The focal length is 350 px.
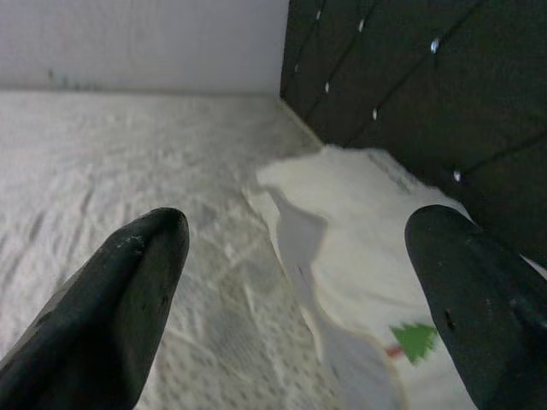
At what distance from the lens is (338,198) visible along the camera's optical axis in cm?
52.8

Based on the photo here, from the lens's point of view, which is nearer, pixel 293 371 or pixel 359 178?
pixel 293 371

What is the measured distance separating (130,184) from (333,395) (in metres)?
0.596

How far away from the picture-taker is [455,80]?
1.940 ft

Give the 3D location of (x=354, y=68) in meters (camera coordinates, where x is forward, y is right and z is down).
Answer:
(0.875, 0.197, -0.345)

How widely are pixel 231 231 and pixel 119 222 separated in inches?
8.35

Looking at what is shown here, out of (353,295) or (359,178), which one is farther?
(359,178)

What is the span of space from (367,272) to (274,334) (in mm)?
177

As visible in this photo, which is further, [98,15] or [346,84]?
[98,15]

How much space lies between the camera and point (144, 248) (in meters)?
0.072

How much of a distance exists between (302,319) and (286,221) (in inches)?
6.01

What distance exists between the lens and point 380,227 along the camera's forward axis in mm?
463

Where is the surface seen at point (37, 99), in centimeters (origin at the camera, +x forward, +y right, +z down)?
(111.7, -77.3, -34.2)

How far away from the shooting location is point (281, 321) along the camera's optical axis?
524mm

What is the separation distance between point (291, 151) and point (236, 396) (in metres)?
0.710

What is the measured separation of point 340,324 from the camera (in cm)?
38.5

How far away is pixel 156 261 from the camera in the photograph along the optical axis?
7.8 cm

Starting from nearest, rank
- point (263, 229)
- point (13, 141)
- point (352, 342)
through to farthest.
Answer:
point (352, 342)
point (263, 229)
point (13, 141)

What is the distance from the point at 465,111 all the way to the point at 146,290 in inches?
25.01

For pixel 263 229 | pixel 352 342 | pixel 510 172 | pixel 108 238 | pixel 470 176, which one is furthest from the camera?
pixel 263 229

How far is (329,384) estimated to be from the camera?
1.467 feet

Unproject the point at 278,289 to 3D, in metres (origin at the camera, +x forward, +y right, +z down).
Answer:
(0.575, 0.003, 0.141)

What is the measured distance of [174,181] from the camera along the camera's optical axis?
0.803 m
